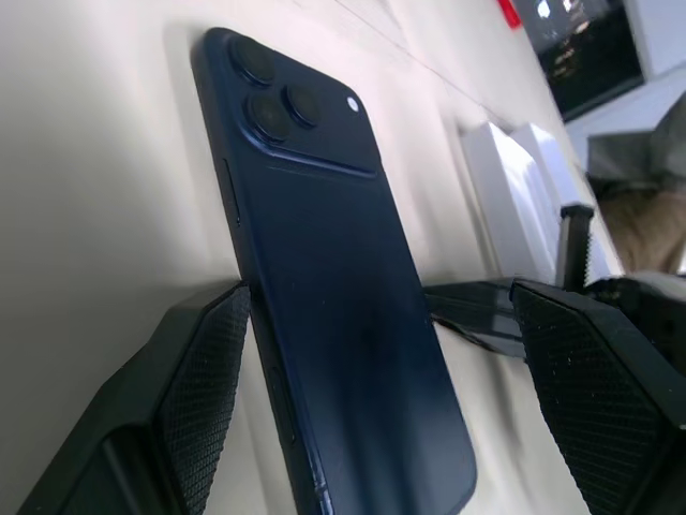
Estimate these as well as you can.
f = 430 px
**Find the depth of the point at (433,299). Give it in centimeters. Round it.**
17cm

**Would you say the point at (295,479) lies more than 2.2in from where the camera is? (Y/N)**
Y

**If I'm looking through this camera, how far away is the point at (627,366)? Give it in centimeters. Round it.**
6cm

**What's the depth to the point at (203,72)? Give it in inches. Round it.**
5in

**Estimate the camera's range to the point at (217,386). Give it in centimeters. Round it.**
8cm

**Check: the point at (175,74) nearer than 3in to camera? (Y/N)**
N

